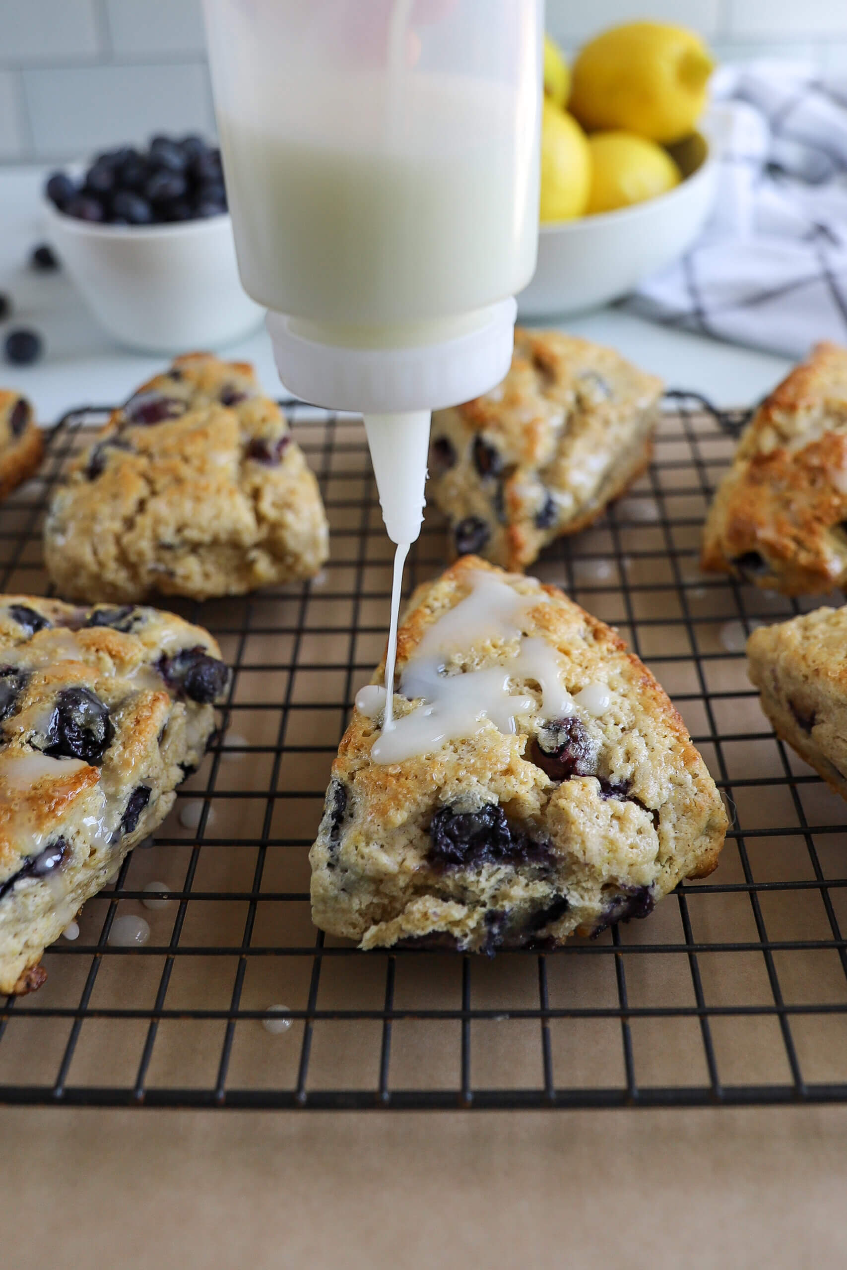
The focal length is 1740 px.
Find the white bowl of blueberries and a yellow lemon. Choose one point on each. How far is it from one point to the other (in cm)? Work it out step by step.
White bowl of blueberries: pixel (154, 246), depth ≈ 79.4 cm
Yellow lemon: pixel (641, 80), depth ≈ 83.4 cm
Offset in the image plane ≈ 24.4 cm
Depth offset = 83.4 - 79.4 = 4.0 cm
Distance = sqrt(offset in the image plane^2 + depth offset^2) = sqrt(24.4^2 + 4.0^2) = 24.7 cm
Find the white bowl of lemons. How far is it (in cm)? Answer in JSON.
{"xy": [620, 166], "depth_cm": 82.1}
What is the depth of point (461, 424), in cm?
71.1
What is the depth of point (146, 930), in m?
0.560
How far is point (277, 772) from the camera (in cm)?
60.5
